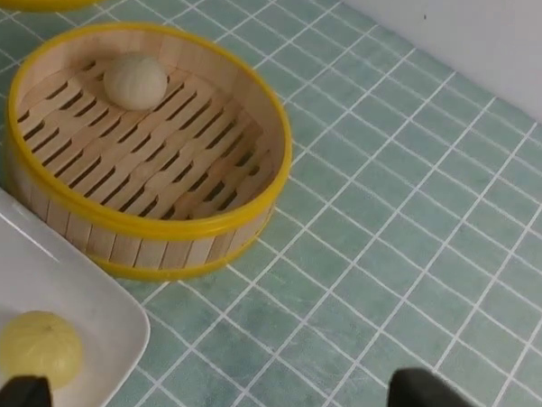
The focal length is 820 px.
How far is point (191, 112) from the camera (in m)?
0.703
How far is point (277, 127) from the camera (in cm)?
67.2
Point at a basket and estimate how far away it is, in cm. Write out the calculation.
Pixel: (151, 185)
Edges: (32, 54), (258, 232)
Size in the image = √((258 − 32)² + (232 − 54)²) = 288 px
Actual size ≈ 22.8 cm
Distance from the camera = focal length × actual size / size in the image = 820 × 22.8 / 288 = 64.9 cm
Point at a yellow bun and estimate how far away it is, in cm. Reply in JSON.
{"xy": [38, 345], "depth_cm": 51.1}
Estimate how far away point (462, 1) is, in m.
0.830
